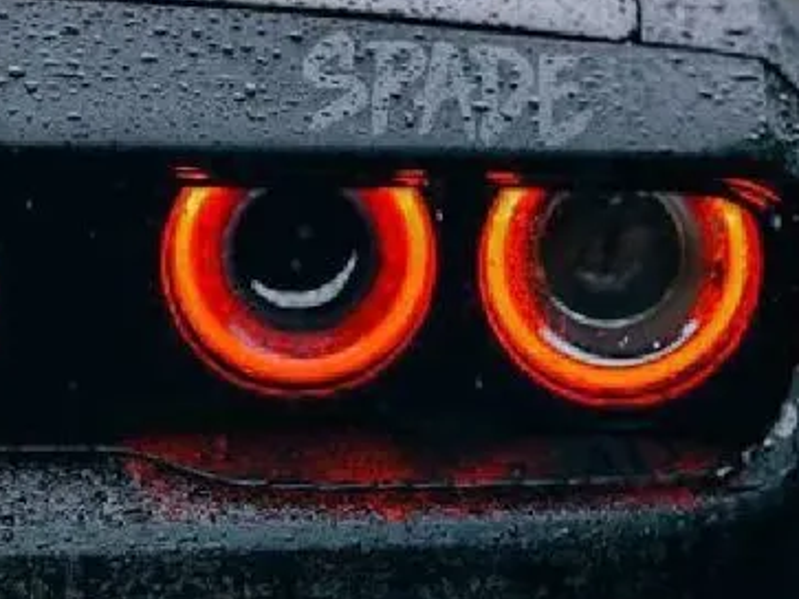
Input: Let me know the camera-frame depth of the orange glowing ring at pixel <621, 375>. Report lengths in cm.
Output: The depth is 233.3 centimeters.
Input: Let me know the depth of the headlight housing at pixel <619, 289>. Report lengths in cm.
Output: The depth is 236.0 centimeters.
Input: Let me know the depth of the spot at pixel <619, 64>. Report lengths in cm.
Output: The depth is 235.1 centimeters.
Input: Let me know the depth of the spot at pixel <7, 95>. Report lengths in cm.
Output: The depth is 227.1 centimeters.
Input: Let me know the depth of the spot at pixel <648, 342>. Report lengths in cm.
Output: The depth is 234.4 centimeters.
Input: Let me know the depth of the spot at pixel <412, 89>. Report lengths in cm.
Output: The depth is 230.8 centimeters.
